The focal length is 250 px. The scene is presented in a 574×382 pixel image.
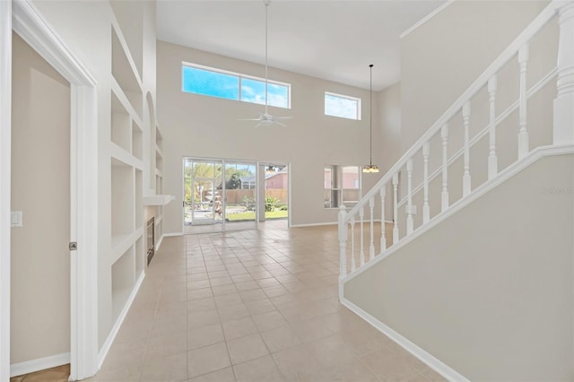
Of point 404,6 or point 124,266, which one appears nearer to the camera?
point 124,266

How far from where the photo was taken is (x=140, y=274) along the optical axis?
11.6ft

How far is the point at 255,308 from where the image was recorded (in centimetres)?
278

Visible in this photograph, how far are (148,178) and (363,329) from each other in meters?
3.80

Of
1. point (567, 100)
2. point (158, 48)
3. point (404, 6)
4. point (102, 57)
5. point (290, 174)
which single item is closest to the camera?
point (567, 100)

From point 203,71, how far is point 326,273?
6.96m

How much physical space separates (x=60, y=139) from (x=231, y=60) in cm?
704

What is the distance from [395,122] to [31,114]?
10.3 m

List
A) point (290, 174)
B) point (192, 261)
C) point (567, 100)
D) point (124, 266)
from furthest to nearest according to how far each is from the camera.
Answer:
point (290, 174) → point (192, 261) → point (124, 266) → point (567, 100)

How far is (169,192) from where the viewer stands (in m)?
7.07

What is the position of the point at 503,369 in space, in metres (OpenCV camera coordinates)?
(1.29, 1.07, 1.49)

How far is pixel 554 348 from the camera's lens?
130 centimetres

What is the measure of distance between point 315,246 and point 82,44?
17.0 ft

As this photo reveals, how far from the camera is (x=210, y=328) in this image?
2.37 metres

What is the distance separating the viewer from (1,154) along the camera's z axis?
3.07 ft

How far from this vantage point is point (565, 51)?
131 centimetres

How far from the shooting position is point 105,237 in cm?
208

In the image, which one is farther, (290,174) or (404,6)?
(290,174)

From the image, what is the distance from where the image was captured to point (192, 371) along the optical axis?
1807 mm

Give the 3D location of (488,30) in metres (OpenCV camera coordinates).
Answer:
(2.47, -1.97, 3.06)

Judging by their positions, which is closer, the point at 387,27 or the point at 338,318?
the point at 338,318

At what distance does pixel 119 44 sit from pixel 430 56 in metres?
4.05

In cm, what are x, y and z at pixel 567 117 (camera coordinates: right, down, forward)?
(141, -37, 125)
